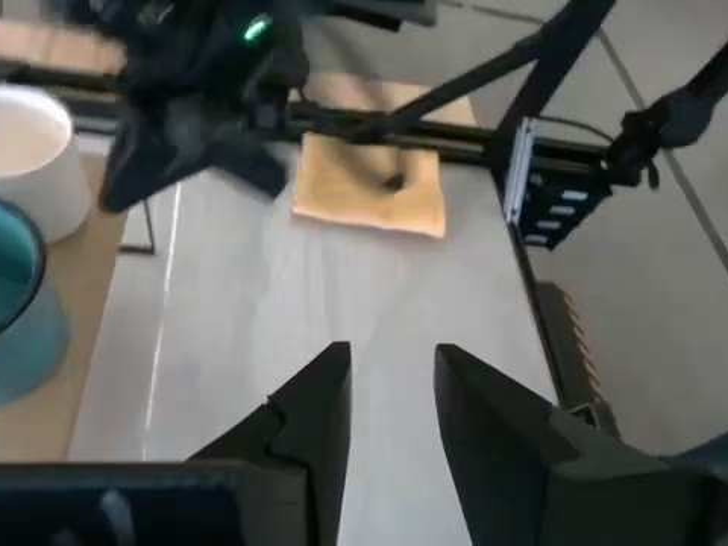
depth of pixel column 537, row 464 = 6 cm
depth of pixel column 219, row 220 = 73 cm
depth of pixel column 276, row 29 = 23 cm
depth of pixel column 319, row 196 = 81 cm
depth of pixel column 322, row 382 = 8 cm
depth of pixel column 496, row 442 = 7 cm
